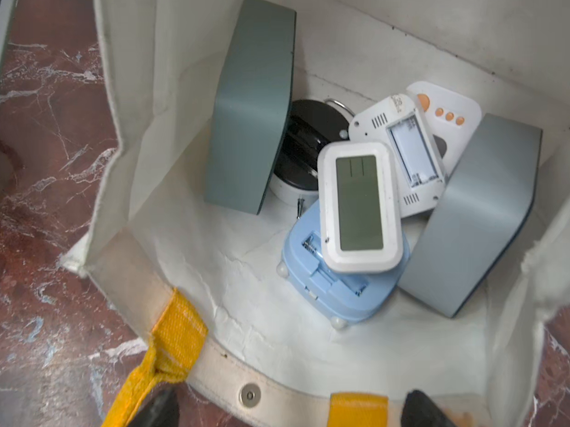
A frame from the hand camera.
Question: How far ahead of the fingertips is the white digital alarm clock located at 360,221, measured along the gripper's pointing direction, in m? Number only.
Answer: 0.129

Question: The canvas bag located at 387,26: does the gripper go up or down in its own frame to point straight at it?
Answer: up

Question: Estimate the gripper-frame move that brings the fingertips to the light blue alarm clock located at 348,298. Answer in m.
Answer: 0.042 to the right / 0.056 down / 0.118 forward

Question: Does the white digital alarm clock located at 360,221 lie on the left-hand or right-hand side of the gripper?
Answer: right

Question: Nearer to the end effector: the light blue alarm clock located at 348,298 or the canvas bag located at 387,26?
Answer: light blue alarm clock

